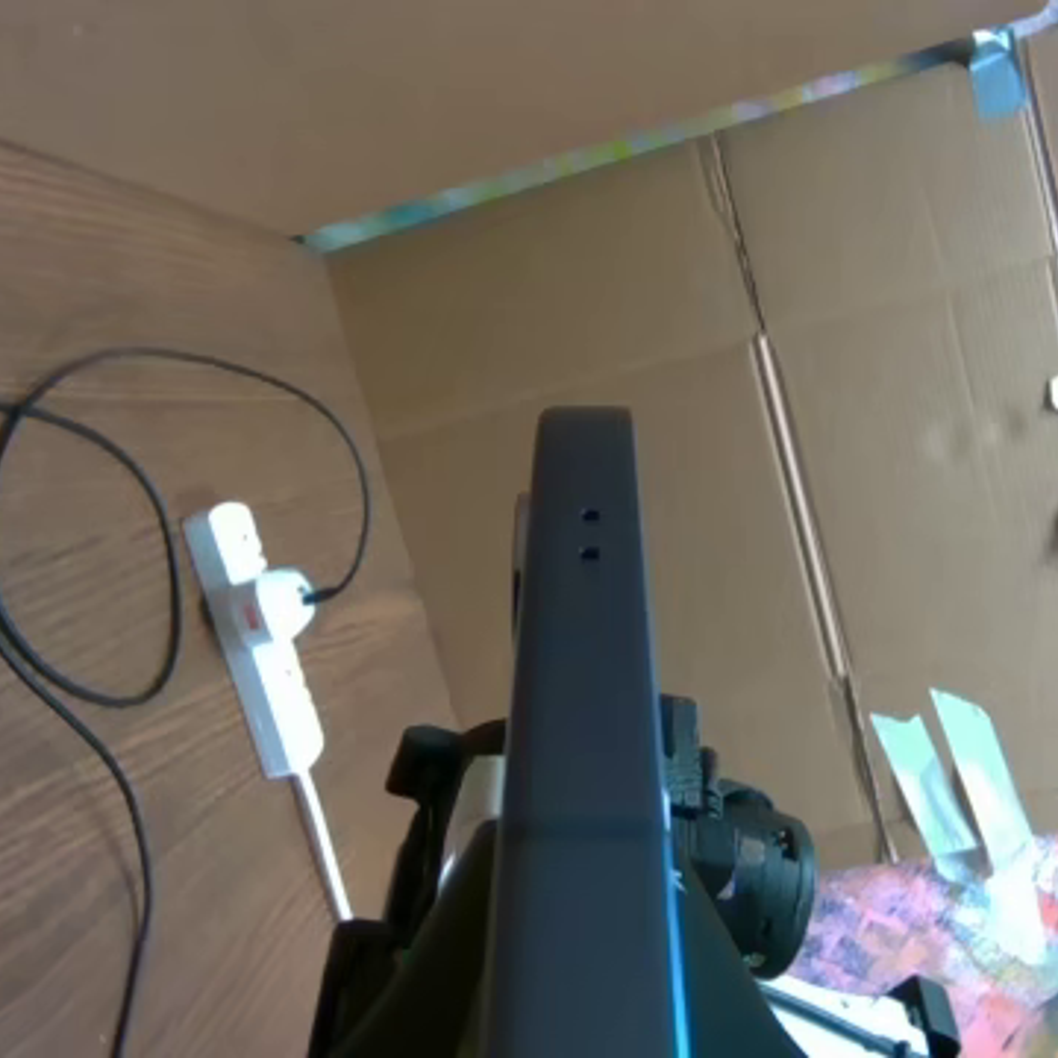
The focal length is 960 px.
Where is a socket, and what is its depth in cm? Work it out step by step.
Position in the image: (263, 662)
Edges: (224, 505), (315, 762)
Size in pixels = sqrt((315 - 224)^2 + (762 - 505)^2) = 273 px
Physical size ≈ 20.7 cm
Depth = focal length * physical size / size in pixels = 960 * 20.7 / 273 = 72.8 cm
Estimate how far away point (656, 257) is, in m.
1.006
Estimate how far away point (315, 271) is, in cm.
102.8
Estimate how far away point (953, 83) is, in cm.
94.0
